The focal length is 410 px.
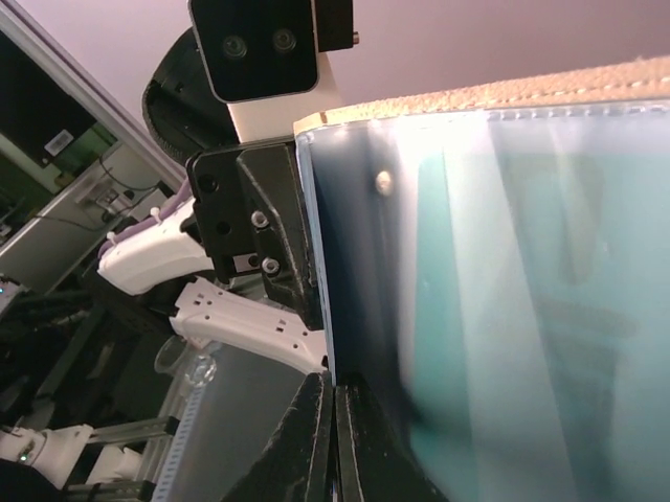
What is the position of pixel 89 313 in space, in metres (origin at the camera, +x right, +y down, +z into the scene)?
(-1.880, 0.506, 3.164)

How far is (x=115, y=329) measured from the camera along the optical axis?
3202 millimetres

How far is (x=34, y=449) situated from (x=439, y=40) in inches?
41.39

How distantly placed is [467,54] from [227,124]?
0.41m

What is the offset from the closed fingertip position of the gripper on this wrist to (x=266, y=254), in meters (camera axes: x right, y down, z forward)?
(-0.028, -0.031, 0.079)

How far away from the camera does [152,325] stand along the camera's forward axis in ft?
1.54

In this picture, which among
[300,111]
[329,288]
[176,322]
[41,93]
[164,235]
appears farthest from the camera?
[41,93]

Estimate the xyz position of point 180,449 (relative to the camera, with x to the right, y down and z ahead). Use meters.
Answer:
(-0.276, 0.367, 0.744)

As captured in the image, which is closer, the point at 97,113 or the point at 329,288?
the point at 329,288

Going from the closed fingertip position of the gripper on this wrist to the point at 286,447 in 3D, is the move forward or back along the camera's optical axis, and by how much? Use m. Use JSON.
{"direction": "back", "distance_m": 0.034}

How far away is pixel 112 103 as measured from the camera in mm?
638

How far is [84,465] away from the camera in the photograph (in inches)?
33.99

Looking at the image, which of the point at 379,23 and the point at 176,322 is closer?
the point at 176,322

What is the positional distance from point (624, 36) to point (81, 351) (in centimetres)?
357.8

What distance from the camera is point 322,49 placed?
15.7cm

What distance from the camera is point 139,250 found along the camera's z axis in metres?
0.38

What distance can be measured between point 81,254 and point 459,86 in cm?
78.3

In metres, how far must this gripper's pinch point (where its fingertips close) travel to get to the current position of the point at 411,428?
0.03

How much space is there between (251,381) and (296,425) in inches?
28.92

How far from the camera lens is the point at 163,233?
13.92 inches

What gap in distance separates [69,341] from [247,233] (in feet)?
12.18

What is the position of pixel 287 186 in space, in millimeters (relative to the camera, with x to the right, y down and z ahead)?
(-15, -21, 141)

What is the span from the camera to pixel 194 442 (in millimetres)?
734

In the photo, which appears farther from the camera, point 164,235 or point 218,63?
point 164,235

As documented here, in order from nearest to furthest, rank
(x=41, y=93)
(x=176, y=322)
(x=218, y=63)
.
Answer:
(x=218, y=63)
(x=176, y=322)
(x=41, y=93)

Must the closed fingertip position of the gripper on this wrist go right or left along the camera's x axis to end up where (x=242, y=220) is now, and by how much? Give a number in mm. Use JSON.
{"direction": "left", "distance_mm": 41}

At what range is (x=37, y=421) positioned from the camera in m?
2.06
